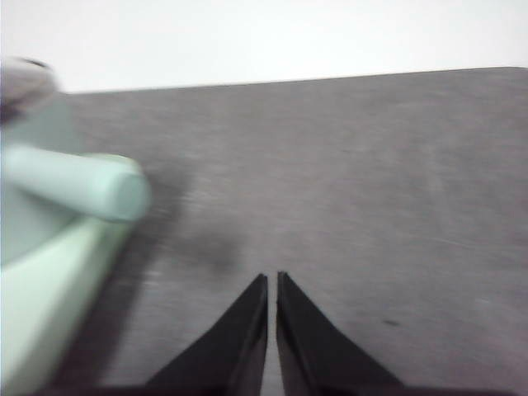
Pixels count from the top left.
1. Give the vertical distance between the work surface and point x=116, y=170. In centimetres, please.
12 cm
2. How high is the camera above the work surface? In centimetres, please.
21 cm
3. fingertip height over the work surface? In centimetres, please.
12 cm
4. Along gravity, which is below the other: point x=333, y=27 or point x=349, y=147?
point x=349, y=147
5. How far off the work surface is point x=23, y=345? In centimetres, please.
5 cm
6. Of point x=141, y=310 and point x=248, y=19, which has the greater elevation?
point x=248, y=19
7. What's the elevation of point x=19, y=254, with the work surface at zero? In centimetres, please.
6 cm
